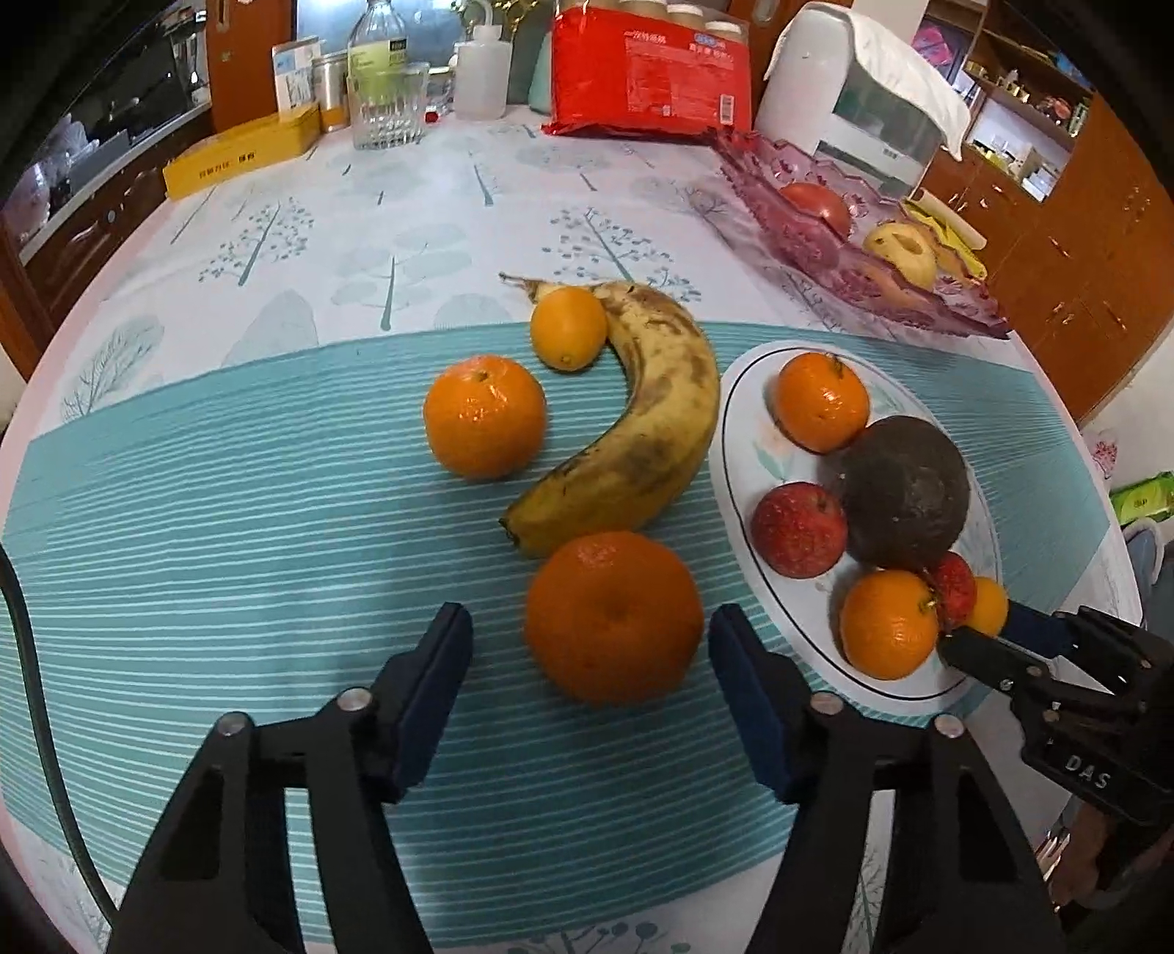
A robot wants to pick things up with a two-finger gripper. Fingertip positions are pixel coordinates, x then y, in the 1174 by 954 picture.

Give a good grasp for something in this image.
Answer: [[405, 435], [568, 445]]

